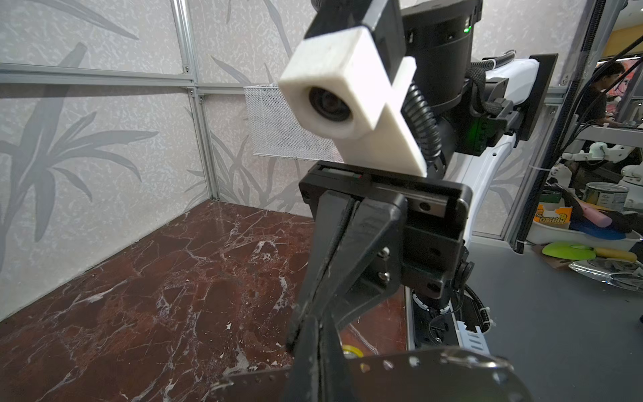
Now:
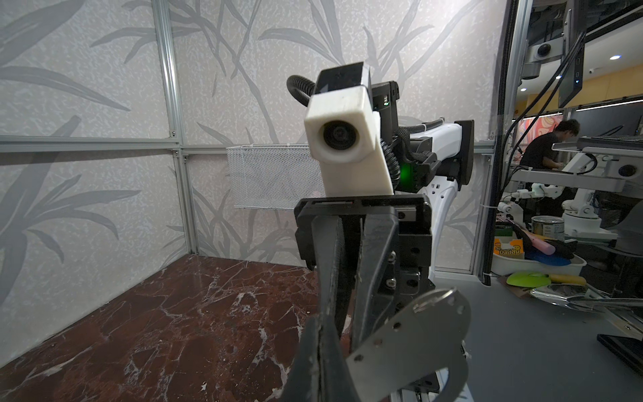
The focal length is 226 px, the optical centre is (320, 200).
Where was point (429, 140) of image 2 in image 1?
[504, 82]
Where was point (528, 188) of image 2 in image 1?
[586, 149]
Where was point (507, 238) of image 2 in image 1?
[552, 205]
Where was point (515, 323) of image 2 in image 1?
[546, 295]
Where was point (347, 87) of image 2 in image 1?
moved
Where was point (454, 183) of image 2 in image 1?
[512, 138]
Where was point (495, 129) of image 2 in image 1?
[571, 71]
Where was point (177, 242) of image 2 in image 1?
[198, 187]
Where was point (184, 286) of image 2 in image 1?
[207, 231]
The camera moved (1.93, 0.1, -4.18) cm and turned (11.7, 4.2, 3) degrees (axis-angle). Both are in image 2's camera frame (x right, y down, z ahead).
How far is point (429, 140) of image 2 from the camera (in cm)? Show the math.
Match in image 1: (504, 82)
Lens distortion: small, but non-square pixels can throw off triangulation
Estimated depth ≈ 31.2 cm
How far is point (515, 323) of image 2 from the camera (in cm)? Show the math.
Match in image 1: (546, 295)
Lens distortion: small, but non-square pixels can throw off triangulation
Estimated depth ≈ 51.3 cm
